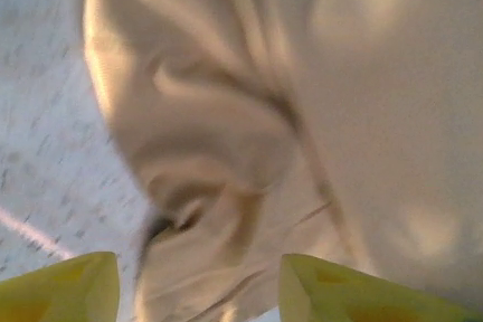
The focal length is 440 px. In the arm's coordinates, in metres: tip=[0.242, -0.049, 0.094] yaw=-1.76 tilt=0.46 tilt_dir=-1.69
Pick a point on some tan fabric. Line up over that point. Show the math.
Tan fabric: pixel (315, 19)
Going straight down, the gripper lands at: (99, 121)
Gap right in the image ≈ 0.093 m
Gap up in the image ≈ 0.029 m
Image right, in the arm's axes = (cos(yaw), sin(yaw)) = (cos(-1.76), sin(-1.76)) = (-0.188, -0.982)
Image up, in the arm's axes = (-sin(yaw), cos(yaw)) = (0.982, -0.188)
Move = gap right × image right + gap up × image up = 0.093 × (-0.188, -0.982) + 0.029 × (0.982, -0.188) = (0.011, -0.097) m
New position = tip + move = (0.242, -0.049) + (0.011, -0.097) = (0.253, -0.146) m
Distance to move = √(0.011² + (-0.097)²) = 0.098 m
Lined up before moving (within 0.02 m)? 0.098 ≥ 0.02, so no
